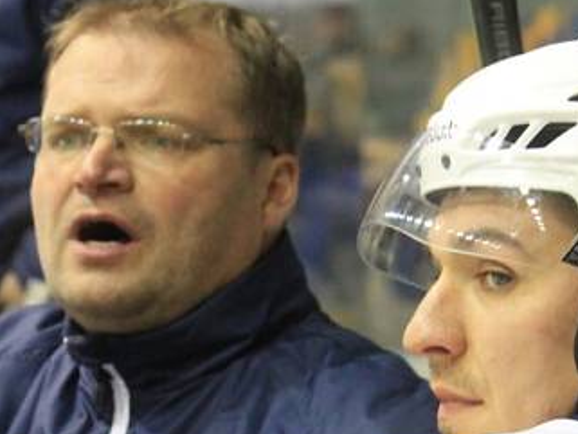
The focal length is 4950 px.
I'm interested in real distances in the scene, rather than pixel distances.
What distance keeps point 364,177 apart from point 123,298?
9034 millimetres

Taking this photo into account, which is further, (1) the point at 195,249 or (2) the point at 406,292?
(2) the point at 406,292

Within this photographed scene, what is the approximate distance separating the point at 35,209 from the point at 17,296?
264cm

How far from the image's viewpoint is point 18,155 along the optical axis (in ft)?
25.0

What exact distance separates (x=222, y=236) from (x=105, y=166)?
144 millimetres

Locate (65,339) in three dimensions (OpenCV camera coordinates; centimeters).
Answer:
(-22, 12, 482)

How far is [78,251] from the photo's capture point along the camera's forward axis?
476 centimetres

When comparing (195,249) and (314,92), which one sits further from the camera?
(314,92)

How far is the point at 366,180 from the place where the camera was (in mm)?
13653

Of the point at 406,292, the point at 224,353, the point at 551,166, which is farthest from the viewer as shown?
the point at 406,292

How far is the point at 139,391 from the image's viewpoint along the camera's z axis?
469cm

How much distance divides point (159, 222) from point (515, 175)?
4.64 ft

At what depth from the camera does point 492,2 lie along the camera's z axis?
4.71m

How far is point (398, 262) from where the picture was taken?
3.99 m

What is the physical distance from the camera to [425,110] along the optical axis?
12499 millimetres

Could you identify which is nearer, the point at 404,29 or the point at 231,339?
the point at 231,339

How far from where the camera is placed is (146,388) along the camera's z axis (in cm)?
470

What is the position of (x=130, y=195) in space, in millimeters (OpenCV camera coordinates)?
(-155, -21, 4841)

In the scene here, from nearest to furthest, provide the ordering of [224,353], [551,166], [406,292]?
[551,166], [224,353], [406,292]

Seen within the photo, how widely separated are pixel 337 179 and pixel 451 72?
2.10 m

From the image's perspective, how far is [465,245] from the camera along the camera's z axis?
11.3 ft

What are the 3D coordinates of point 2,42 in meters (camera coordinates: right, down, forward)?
(-0.43, -0.26, 7.50)

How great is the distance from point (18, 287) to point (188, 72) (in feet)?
8.77
